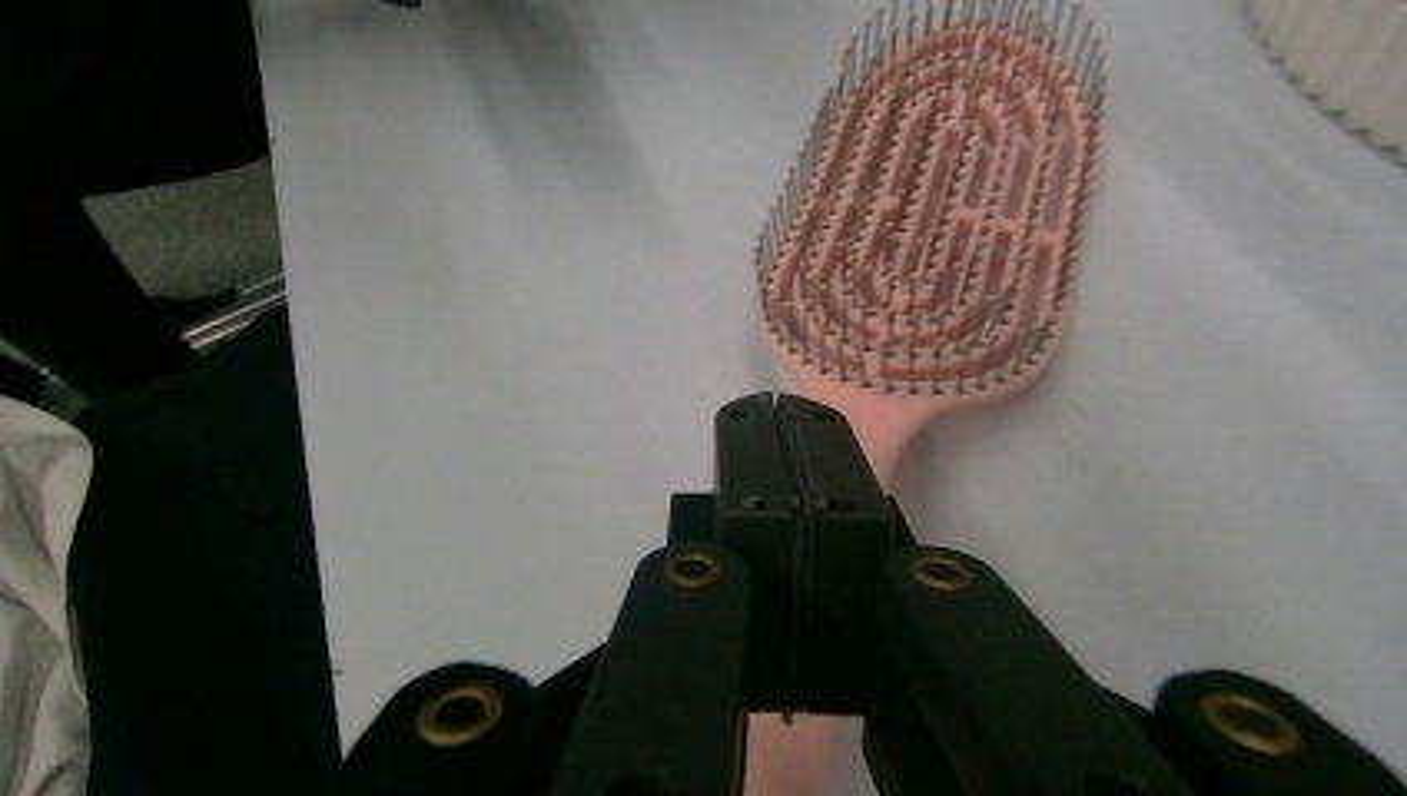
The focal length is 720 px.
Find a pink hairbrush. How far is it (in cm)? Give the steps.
Position in the image: (920, 233)
Edge pixels: (775, 207), (1075, 264)
Size in pixels = √((1075 − 775)² + (264 − 207)²) = 305 px
Physical size ≈ 7.9 cm
Distance = focal length × physical size / size in pixels = 720 × 7.9 / 305 = 18.6 cm
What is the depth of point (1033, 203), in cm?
17.6
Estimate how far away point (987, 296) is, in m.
0.16
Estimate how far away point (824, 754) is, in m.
0.12
